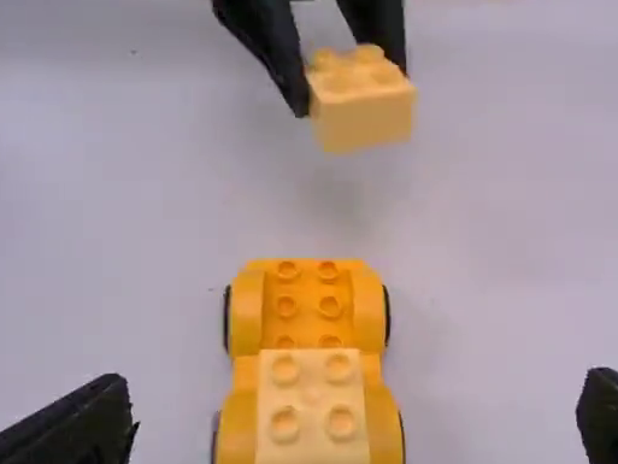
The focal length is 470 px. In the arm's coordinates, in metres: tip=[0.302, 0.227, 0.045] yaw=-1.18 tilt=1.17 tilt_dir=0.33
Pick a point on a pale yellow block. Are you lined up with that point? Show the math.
Pale yellow block: pixel (311, 460)
Spot straight below the gripper: (336, 462)
Gap right in the image ≈ -0.007 m
Gap up in the image ≈ 0.001 m
Image right, in the arm's axes = (cos(yaw), sin(yaw)) = (cos(-1.18), sin(-1.18)) = (0.381, -0.925)
Image up, in the arm's axes = (-sin(yaw), cos(yaw)) = (0.925, 0.381)
Move = gap right × image right + gap up × image up = -0.007 × (0.381, -0.925) + 0.001 × (0.925, 0.381) = (-0.002, 0.007) m
New position = tip + move = (0.302, 0.227) + (-0.002, 0.007) = (0.300, 0.234) m
Distance to move = √((-0.002)² + 0.007²) = 0.007 m
Lined up (within 0.02 m)? 0.007 < 0.02, so yes
